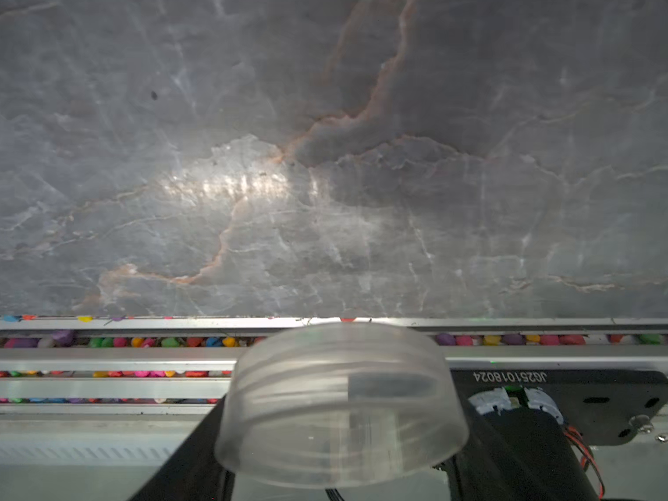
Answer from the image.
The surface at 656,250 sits 13.6 centimetres from the camera.
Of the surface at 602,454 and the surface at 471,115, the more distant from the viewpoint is the surface at 602,454.
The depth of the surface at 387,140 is 11.3 centimetres.
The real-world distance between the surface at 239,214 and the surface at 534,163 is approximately 12.4 centimetres.
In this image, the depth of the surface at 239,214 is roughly 13.1 centimetres.
